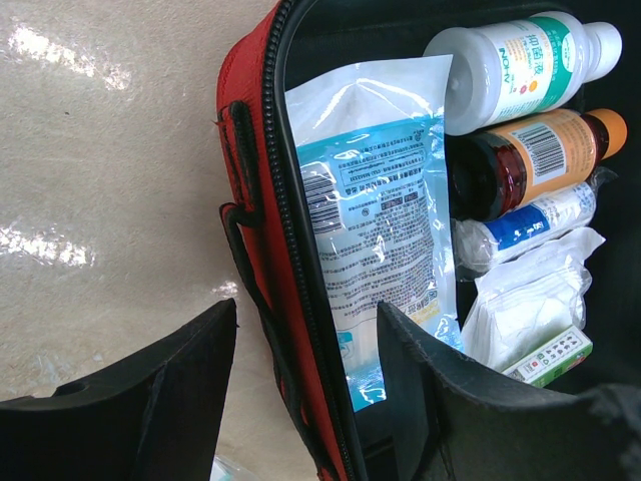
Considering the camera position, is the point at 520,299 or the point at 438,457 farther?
the point at 520,299

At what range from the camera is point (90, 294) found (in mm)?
169

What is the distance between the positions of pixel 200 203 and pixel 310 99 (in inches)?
2.67

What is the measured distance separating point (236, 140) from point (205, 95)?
61 mm

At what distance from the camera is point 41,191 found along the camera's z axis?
0.15 meters

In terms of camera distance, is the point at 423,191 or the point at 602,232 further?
the point at 602,232

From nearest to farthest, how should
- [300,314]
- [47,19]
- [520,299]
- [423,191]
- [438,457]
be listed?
[438,457], [300,314], [47,19], [423,191], [520,299]

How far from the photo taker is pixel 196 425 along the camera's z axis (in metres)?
0.10

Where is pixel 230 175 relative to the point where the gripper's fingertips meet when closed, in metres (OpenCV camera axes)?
(-0.035, -0.055, 0.026)

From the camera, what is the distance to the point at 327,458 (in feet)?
0.52

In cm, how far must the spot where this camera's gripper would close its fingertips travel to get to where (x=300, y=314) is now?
3.0

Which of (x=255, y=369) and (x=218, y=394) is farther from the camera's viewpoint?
(x=255, y=369)

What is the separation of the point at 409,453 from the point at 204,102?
0.15 metres

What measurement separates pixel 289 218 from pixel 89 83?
109 mm

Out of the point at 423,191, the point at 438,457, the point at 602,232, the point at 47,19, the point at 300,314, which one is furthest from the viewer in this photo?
the point at 602,232

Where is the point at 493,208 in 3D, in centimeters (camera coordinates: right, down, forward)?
(8.1, -1.7, 19.0)

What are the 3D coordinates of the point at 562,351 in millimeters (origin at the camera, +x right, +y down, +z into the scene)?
(139, 63, 228)

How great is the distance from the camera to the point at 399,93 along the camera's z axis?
172 millimetres

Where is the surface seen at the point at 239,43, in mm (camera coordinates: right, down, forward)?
(-34, -78, 152)

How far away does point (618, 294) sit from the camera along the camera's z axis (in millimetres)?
251

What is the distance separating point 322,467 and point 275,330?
6.9cm

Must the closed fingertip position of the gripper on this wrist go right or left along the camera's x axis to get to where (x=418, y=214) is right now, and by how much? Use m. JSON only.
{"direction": "right", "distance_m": 0.053}

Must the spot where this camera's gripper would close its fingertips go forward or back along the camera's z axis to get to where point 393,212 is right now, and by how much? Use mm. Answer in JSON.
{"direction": "forward", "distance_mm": 35}

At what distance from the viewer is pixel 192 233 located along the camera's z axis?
180mm

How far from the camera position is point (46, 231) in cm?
15.7

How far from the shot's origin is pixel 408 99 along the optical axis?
0.17 m
